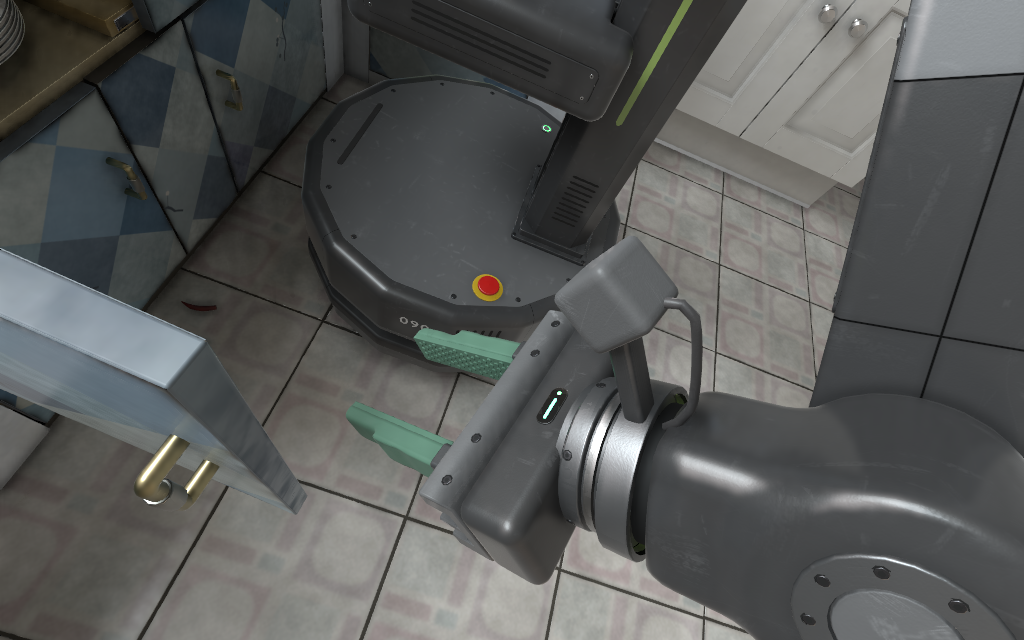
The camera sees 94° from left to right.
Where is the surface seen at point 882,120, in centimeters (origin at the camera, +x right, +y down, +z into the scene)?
(12.0, -6.5, 15.5)

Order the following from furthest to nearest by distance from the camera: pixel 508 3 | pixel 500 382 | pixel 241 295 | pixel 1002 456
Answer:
1. pixel 241 295
2. pixel 508 3
3. pixel 500 382
4. pixel 1002 456

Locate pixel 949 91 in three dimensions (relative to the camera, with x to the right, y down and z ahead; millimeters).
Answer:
(131, -69, 143)

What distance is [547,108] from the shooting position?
1.145m

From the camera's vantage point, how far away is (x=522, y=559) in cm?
17.5

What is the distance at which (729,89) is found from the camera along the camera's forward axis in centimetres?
119.8

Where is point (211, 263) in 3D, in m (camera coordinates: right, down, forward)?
(-0.559, -0.105, 0.889)

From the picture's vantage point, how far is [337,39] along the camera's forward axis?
1.114 metres

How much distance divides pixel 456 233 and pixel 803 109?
1.003 meters

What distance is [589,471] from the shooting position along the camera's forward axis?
173 mm

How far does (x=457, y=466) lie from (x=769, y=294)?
1278mm

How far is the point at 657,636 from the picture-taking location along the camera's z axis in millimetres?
796

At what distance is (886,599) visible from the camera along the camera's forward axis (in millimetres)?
119

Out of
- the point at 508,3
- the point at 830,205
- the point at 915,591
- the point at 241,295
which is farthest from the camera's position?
the point at 830,205

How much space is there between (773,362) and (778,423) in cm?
112.3

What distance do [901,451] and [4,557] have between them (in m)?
0.961

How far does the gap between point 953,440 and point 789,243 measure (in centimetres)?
143.4

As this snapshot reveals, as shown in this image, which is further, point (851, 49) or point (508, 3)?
point (851, 49)

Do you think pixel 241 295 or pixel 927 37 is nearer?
pixel 927 37

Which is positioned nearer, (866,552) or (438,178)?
(866,552)

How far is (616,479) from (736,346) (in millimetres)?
1098

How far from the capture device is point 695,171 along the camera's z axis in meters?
1.417

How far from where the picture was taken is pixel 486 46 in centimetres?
49.1
